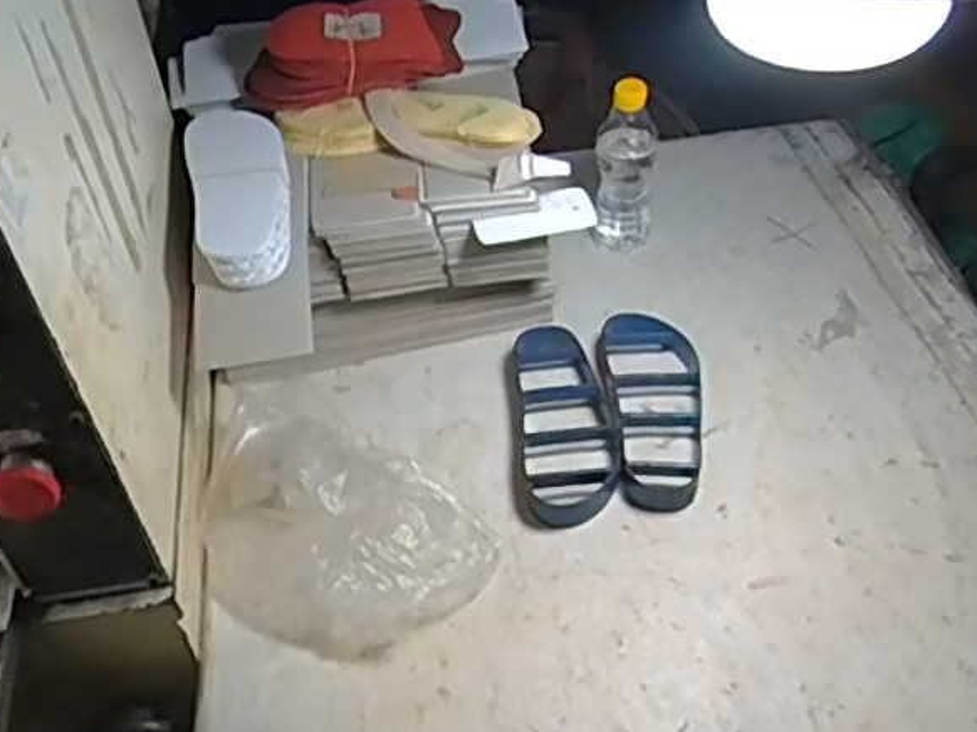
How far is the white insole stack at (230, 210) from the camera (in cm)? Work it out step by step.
Edge pixels: (230, 108), (251, 289)
Real size ≈ 15.9 cm
Size in pixels = √((251 - 230)² + (289 - 108)²) = 182 px
Focal length ≈ 1010 px
Depth = focal length × real size / size in pixels = 1010 × 15.9 / 182 = 88.2 cm
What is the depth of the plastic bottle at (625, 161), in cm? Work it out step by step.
Edge pixels: (632, 76), (615, 248)
Real size ≈ 17.9 cm
Size in pixels = √((632 - 615)² + (248 - 76)²) = 173 px
Depth = focal length × real size / size in pixels = 1010 × 17.9 / 173 = 104.5 cm
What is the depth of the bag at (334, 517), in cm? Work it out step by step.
Edge pixels: (211, 477), (489, 582)
Real size ≈ 24.2 cm
Size in pixels = √((489 - 211)² + (582 - 477)²) = 297 px
Depth = focal length × real size / size in pixels = 1010 × 24.2 / 297 = 82.3 cm
